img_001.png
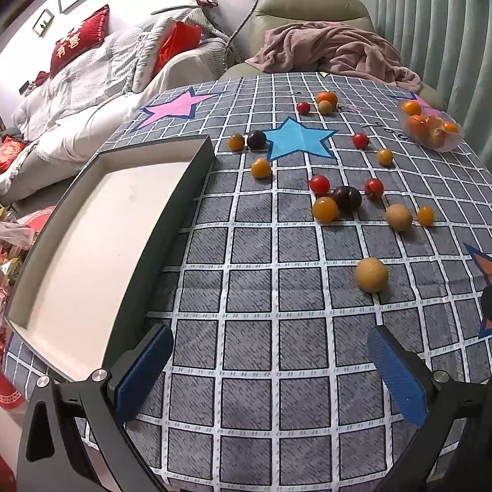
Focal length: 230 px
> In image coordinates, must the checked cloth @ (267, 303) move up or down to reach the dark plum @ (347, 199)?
up
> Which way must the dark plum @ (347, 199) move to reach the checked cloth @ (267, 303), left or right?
left
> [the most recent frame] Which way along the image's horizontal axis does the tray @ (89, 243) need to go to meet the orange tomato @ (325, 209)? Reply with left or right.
right
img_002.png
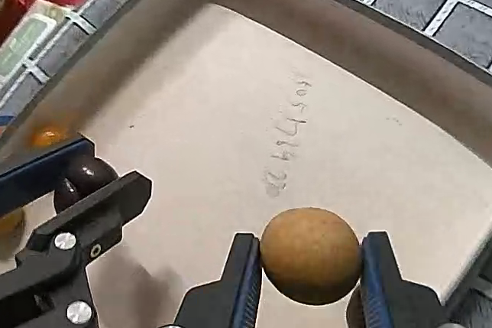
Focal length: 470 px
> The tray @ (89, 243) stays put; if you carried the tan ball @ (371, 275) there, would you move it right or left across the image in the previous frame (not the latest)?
left
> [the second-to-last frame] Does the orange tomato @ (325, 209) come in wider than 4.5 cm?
No.
